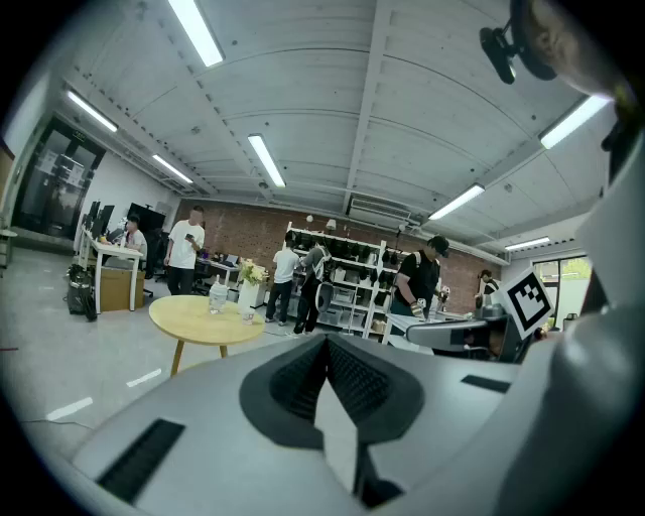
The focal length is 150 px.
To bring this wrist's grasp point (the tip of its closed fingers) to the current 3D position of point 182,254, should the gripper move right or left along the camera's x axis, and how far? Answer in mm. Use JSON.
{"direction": "left", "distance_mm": 1888}

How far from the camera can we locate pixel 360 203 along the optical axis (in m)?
3.010

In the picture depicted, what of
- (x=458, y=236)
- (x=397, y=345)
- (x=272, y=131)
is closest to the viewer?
(x=397, y=345)

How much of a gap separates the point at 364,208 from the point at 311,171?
1.283 metres

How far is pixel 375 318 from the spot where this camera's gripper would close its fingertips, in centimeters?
334.9

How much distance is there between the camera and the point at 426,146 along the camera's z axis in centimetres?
146.8

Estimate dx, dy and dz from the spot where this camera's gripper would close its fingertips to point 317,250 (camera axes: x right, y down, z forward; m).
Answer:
(-0.085, -0.204, 2.185)

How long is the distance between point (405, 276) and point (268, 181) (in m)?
3.431

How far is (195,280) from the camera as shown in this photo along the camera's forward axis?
2746 millimetres

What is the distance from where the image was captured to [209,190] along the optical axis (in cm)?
376.1

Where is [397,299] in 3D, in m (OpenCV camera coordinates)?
(0.898, 0.477, 1.698)

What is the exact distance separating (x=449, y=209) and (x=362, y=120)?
1.948 m

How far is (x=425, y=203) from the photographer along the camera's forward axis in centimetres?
267.7

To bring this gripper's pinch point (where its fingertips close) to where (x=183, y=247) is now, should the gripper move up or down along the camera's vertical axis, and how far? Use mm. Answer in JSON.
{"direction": "up", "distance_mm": 227}

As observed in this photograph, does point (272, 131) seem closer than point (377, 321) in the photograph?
Yes

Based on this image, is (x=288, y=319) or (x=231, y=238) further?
(x=231, y=238)

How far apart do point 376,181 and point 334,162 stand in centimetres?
85.0

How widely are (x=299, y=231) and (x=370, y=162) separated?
183.1cm

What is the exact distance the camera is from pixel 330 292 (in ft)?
7.174

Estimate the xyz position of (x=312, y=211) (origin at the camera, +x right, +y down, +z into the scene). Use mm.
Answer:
(-255, -1249, 3736)

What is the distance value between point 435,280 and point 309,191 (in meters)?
3.138

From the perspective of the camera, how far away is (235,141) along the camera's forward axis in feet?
6.508

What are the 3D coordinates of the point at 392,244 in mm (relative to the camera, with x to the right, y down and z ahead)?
(1742, -401, 3607)

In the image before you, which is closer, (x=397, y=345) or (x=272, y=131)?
(x=397, y=345)

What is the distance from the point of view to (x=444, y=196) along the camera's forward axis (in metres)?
2.250

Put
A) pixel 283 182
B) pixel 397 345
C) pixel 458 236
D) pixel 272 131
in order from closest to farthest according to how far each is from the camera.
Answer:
pixel 397 345
pixel 272 131
pixel 283 182
pixel 458 236

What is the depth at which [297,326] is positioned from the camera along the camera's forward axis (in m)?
2.248
